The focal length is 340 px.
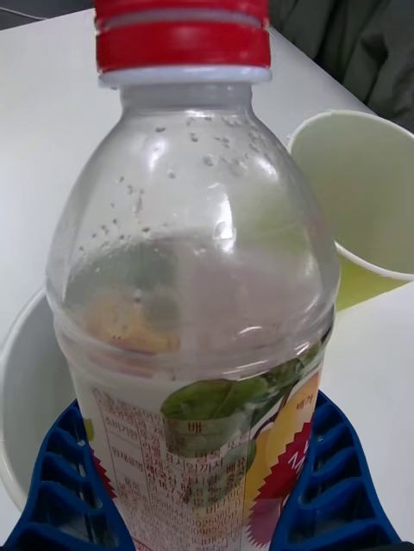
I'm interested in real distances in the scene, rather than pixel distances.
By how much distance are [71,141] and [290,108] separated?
1.420ft

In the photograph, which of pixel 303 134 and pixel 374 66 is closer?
pixel 303 134

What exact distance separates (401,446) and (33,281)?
53.7 centimetres

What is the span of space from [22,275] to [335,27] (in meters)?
0.786

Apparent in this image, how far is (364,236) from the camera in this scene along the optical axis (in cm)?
43.8

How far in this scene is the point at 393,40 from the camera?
0.604m

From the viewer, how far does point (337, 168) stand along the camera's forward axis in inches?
16.47

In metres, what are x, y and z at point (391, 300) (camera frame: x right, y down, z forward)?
(0.301, 0.037, 0.547)

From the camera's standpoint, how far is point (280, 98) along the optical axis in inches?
27.39

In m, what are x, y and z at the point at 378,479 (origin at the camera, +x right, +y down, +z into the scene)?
(0.219, 0.257, 0.426)

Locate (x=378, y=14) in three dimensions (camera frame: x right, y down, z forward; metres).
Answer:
(0.310, -0.475, 0.606)

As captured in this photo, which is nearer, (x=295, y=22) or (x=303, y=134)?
(x=303, y=134)

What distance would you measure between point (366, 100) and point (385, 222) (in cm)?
47.1

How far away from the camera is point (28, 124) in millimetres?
552

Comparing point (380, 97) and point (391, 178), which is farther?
point (380, 97)

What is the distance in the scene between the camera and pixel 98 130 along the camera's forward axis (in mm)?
573

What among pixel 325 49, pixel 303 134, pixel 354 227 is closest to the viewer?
pixel 303 134

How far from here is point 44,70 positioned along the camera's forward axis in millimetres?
613

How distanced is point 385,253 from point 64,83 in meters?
0.605

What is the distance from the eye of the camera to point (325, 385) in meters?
0.466

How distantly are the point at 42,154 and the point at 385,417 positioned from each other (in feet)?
2.102

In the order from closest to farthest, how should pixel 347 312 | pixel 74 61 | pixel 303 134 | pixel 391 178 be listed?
pixel 303 134 < pixel 391 178 < pixel 347 312 < pixel 74 61

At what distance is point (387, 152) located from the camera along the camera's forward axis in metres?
0.385
